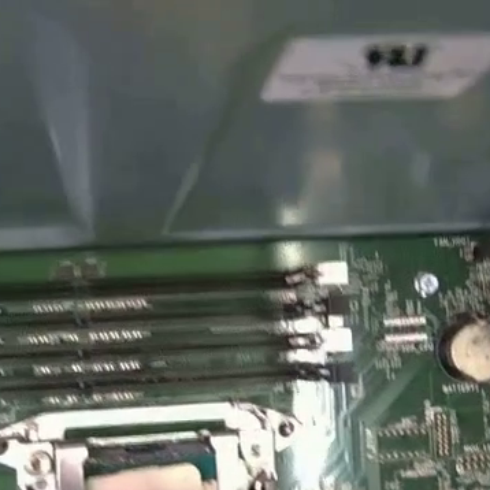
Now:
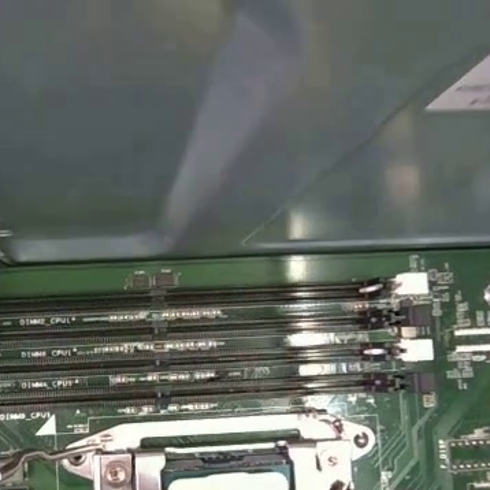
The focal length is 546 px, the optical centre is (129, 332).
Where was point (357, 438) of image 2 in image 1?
[283, 427]
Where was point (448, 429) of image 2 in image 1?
[375, 418]
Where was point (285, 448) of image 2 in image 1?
[208, 437]
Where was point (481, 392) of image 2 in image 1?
[409, 381]
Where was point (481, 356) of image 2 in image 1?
[409, 346]
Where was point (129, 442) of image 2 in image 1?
[53, 432]
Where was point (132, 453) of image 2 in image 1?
[55, 443]
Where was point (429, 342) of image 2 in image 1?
[349, 332]
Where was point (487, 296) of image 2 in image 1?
[417, 285]
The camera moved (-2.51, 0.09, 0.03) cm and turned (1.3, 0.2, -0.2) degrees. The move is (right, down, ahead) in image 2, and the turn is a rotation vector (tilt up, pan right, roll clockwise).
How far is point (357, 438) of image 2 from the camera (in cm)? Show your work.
Match in image 1: (283, 427)
Lens distortion: small
Without the rotation = (283, 427) rotated by (-1.3, -0.2, 0.2) degrees = (281, 440)
Disparity in x = 281 - 357 = -76 px
Pixels from centre = 281 - 129 = 152 px
Depth = (focal length * move right - pixels from centre * move ahead) / disparity = (546 * (-2.51) - 152 * 0.03) / (-76) = (-1370.46 - 4.56) / (-76) = -1375.02 / (-76) = 18.1 cm
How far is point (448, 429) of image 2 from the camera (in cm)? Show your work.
Match in image 1: (375, 418)
Lens distortion: small
Without the rotation = (375, 418) rotated by (-1.3, -0.2, 0.2) degrees = (373, 431)
Disparity in x = 373 - 448 = -75 px
Pixels from centre = 373 - 129 = 244 px
Depth = (focal length * move right - pixels from centre * move ahead) / disparity = (546 * (-2.51) - 244 * 0.03) / (-75) = (-1370.46 - 7.32) / (-75) = -1377.78 / (-75) = 18.4 cm
